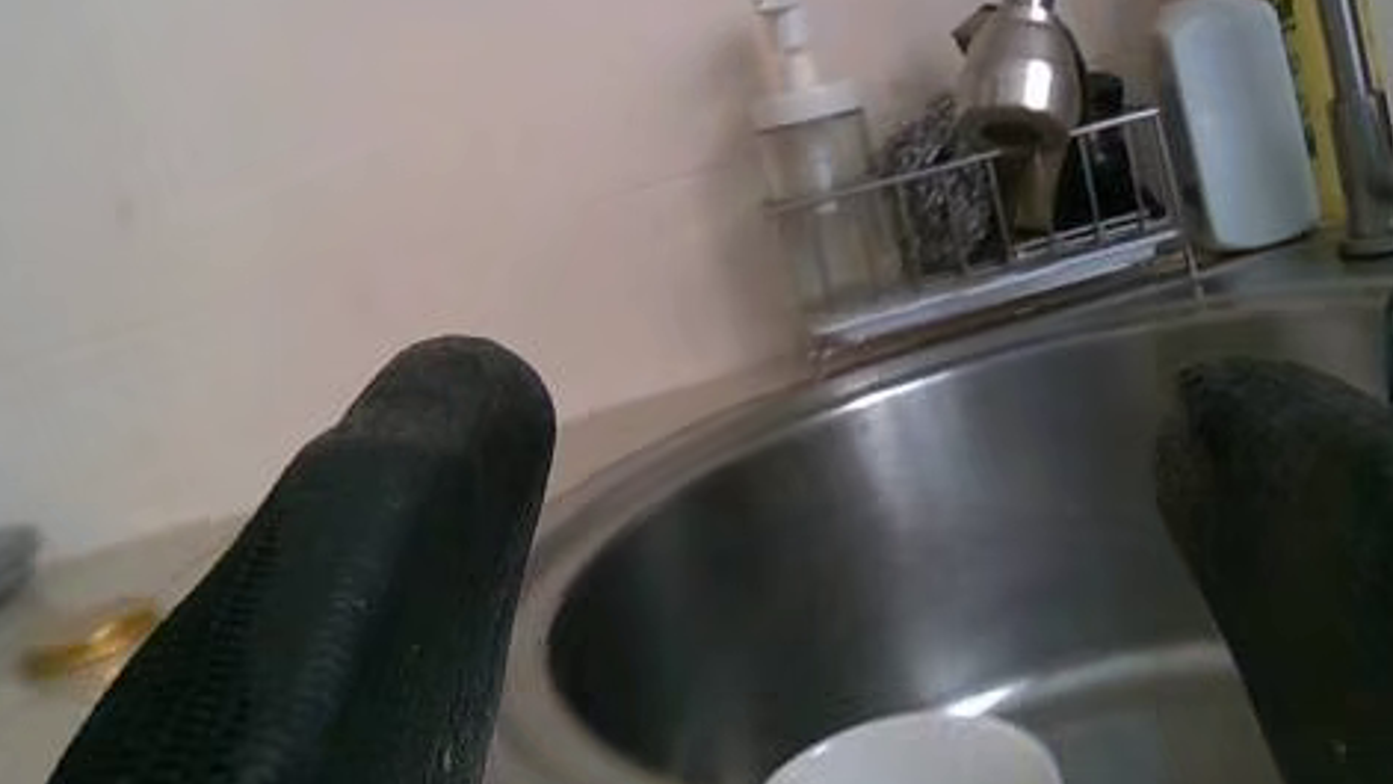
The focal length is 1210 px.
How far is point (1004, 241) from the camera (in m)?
0.618
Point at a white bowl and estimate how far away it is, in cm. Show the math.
Location: (903, 770)
Endpoints: (772, 772), (1059, 766)
Span in pixels = sqrt((1059 - 772)^2 + (772 - 766)^2) = 287 px
Physical span: about 11.9 cm
Distance = focal length * physical span / span in pixels = 1210 * 11.9 / 287 = 50.2 cm
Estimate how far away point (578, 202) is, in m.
0.656
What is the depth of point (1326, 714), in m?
0.080
